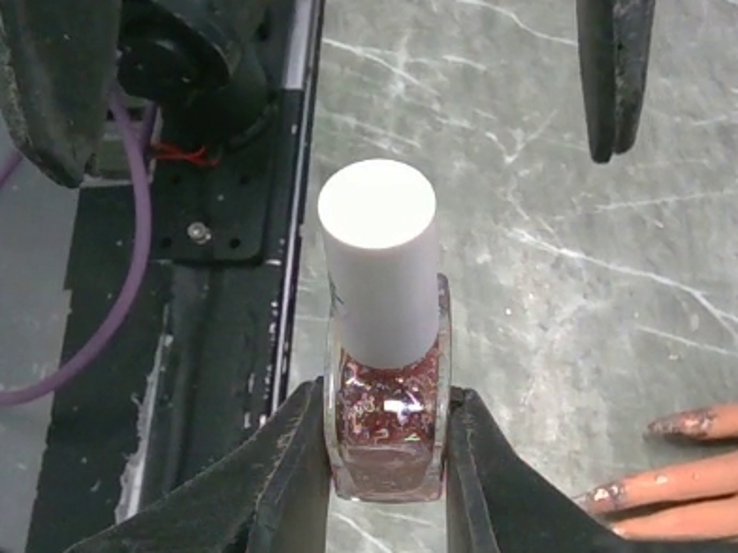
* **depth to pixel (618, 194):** 45.8 centimetres
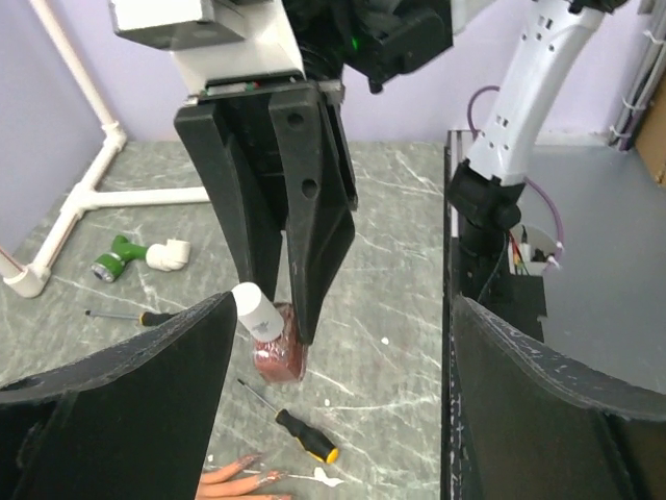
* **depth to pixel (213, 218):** 77.0 centimetres
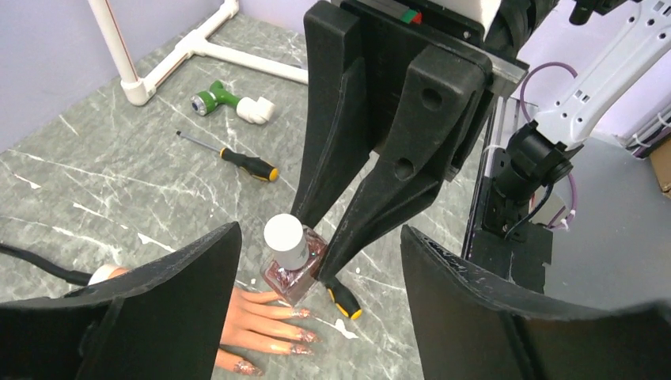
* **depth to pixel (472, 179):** 60.8 centimetres
